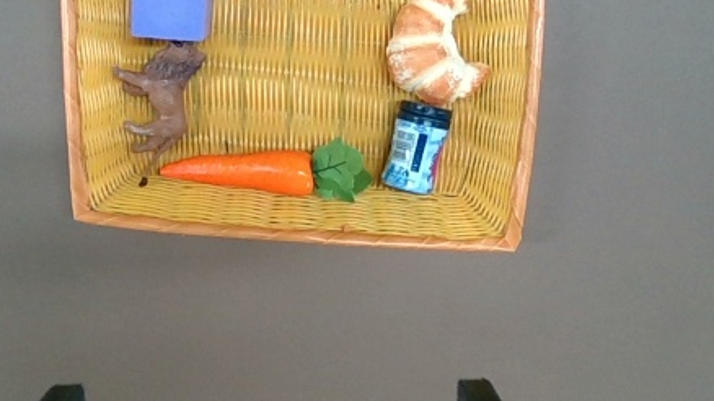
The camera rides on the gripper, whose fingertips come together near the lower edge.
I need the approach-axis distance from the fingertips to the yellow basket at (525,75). 37.7 centimetres
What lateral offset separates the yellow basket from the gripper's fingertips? right by 19.0 centimetres
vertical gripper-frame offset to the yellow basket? up by 8.8 centimetres
